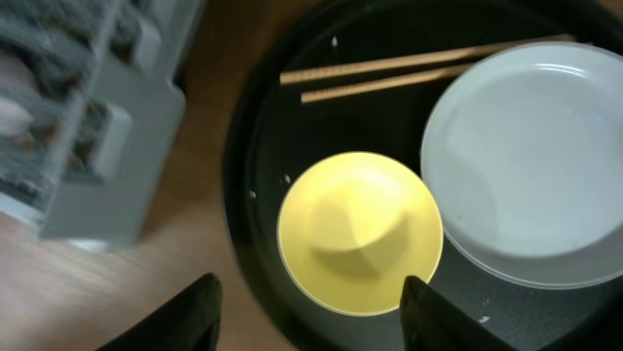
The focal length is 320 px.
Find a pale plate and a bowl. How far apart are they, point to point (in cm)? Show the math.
Pale plate: pixel (531, 160), depth ≈ 26.0 cm
Bowl: pixel (360, 232), depth ≈ 27.7 cm
Gap in the image plane ≈ 15.3 cm
Depth gap = 27.7 − 26.0 = 1.7 cm
Total distance = √(gap in the image plane² + depth gap²) = √(15.3² + 1.7²) = 15.4 cm
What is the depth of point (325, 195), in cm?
27.5
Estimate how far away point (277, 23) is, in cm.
30.8
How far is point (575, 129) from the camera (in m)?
0.255
